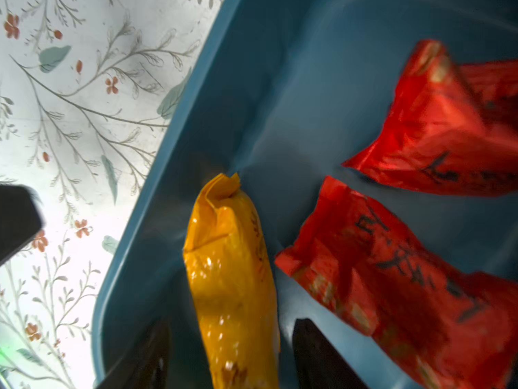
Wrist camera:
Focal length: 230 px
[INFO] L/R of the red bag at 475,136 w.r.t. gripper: Right
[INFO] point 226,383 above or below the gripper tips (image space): Below
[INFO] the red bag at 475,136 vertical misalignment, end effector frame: Up 0.069 meters
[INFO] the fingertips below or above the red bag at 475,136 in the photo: Below
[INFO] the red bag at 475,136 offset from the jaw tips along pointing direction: 0.023 meters
